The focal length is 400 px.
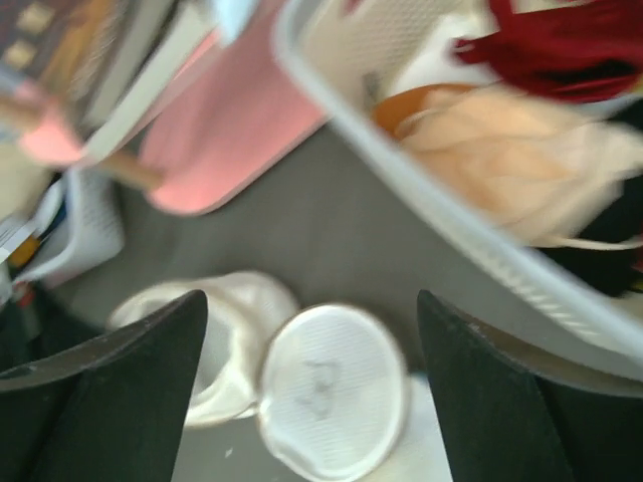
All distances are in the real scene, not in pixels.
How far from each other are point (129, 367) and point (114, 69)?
11.08 inches

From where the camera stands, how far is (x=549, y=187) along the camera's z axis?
0.265 m

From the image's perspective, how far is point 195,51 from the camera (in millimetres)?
313

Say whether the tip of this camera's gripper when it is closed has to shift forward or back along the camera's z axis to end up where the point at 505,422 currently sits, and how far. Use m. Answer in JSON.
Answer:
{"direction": "back", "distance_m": 0.068}

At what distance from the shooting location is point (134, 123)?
1.051ft

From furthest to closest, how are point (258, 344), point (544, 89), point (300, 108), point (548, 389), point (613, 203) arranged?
point (300, 108)
point (258, 344)
point (544, 89)
point (613, 203)
point (548, 389)

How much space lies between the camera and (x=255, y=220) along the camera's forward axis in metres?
0.489

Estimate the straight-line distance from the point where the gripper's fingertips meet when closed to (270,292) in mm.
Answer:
277

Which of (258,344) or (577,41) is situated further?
(258,344)

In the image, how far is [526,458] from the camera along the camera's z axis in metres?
0.073

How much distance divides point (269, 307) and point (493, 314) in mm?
224

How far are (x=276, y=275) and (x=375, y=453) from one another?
0.216 m

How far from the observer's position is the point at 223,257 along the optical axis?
1.626 feet

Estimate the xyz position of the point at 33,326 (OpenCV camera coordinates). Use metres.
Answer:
(-0.244, 0.070, 0.330)

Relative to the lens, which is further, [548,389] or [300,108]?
[300,108]

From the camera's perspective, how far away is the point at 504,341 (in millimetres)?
95

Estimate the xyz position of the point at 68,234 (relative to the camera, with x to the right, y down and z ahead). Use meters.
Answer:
(-0.337, -0.013, 0.521)

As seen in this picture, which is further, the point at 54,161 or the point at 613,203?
the point at 54,161

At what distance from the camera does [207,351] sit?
0.406 meters

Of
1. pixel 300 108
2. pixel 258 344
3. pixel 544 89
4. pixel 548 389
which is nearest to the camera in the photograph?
pixel 548 389

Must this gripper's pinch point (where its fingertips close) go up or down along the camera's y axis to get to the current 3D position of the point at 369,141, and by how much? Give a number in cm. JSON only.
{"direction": "up", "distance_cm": 8.3}

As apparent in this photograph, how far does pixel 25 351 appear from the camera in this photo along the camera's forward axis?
12.72 inches

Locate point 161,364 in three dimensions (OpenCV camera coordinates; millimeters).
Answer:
(-43, 32, 105)

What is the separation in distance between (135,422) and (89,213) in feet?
1.547

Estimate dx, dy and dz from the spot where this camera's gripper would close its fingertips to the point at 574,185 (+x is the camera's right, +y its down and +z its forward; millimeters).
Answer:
(175, -60, 115)

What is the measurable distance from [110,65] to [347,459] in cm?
38.2

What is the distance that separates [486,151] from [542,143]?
1.54 inches
